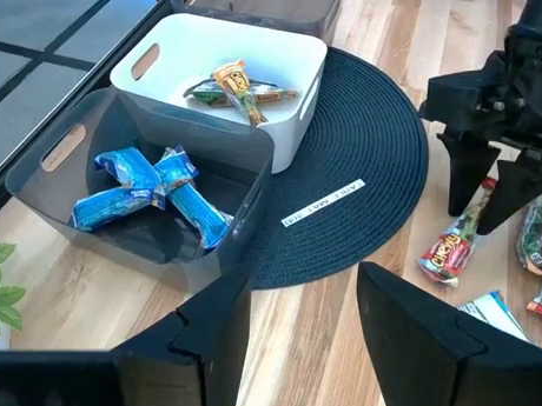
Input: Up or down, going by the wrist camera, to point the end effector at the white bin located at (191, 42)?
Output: up
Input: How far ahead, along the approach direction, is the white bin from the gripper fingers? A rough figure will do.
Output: roughly 40 centimeters
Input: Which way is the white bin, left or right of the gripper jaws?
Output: left
